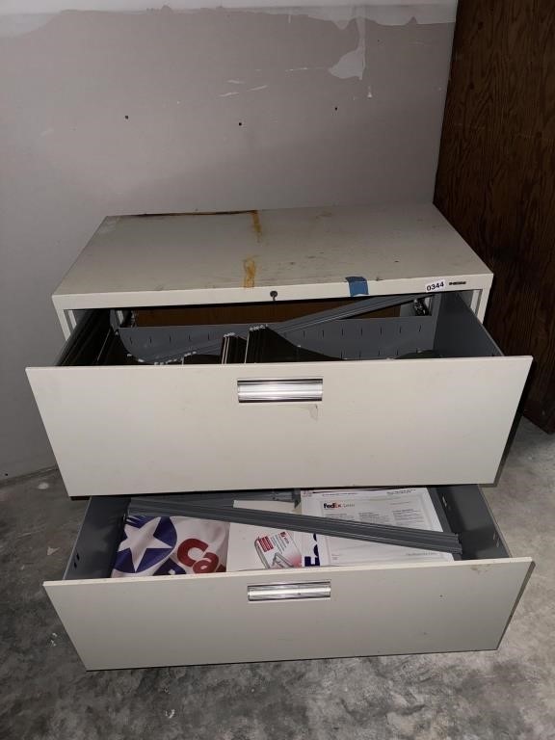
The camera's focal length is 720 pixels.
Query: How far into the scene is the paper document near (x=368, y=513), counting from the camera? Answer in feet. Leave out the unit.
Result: 5.3
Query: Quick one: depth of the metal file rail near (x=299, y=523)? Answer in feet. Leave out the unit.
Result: 5.1
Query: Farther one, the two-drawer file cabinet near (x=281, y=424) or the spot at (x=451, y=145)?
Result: spot at (x=451, y=145)
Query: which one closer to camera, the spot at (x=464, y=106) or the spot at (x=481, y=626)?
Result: spot at (x=481, y=626)
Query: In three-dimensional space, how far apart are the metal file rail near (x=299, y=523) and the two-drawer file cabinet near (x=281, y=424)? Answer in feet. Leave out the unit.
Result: 1.2
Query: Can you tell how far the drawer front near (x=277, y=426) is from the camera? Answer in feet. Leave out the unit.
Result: 4.2
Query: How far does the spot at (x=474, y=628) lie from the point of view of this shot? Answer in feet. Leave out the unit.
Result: 4.4
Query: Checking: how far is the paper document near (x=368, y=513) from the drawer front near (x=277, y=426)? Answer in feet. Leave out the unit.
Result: 1.5
